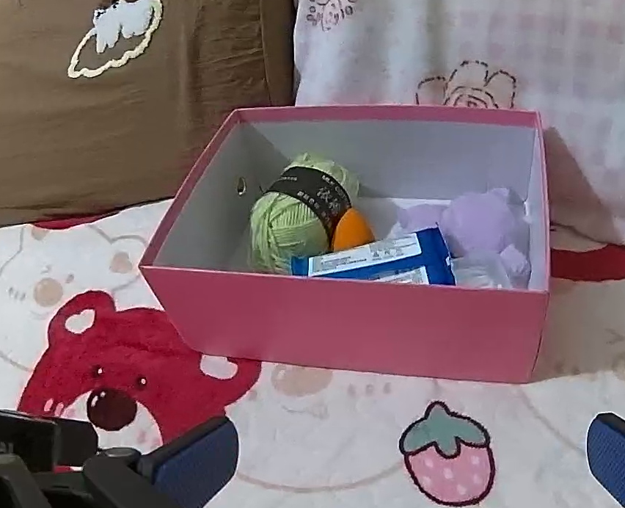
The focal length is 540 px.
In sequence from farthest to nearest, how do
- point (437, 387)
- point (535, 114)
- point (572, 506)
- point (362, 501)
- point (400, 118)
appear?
point (400, 118) > point (535, 114) > point (437, 387) > point (362, 501) > point (572, 506)

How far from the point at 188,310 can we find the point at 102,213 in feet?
0.922

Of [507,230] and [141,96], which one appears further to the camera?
[141,96]

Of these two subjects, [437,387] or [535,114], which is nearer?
[437,387]

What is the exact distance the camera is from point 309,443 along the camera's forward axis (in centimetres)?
37.3

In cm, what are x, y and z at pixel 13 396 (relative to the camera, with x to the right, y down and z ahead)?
(-28.9, 12.4, 45.1)

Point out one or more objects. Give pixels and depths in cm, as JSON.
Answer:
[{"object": "box", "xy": [356, 318], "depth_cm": 35.9}, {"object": "packet", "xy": [378, 259], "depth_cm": 41.7}]

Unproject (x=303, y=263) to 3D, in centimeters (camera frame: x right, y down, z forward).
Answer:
(-0.8, 0.7, 44.6)

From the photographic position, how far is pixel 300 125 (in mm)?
499

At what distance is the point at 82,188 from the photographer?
60.1 cm

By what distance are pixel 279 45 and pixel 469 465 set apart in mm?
449

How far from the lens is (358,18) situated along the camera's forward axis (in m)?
0.469

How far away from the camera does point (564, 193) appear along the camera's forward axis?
45.1 centimetres

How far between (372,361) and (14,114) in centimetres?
55.2

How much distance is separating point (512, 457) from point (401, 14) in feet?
1.245

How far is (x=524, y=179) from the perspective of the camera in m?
0.475

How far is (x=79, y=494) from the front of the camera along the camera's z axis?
0.077m

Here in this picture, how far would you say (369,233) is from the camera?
46.1cm
